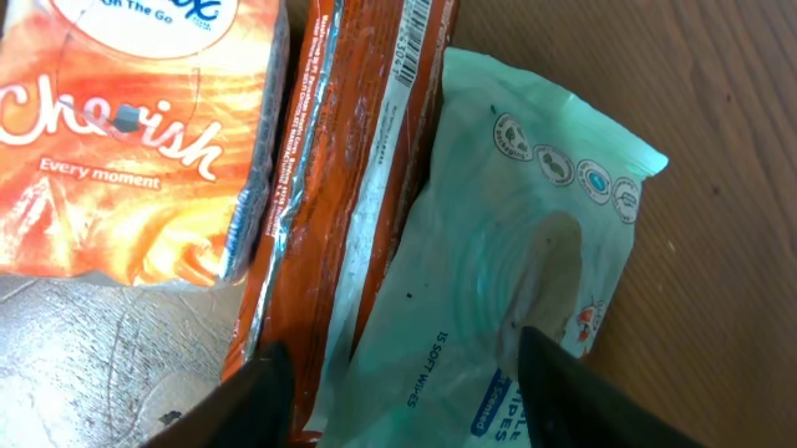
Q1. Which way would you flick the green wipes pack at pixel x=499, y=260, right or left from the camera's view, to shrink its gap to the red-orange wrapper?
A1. Left.

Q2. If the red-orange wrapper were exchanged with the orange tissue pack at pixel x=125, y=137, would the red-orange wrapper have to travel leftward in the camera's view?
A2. Yes.

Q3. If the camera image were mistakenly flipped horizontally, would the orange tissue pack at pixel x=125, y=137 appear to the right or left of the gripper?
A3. Right.

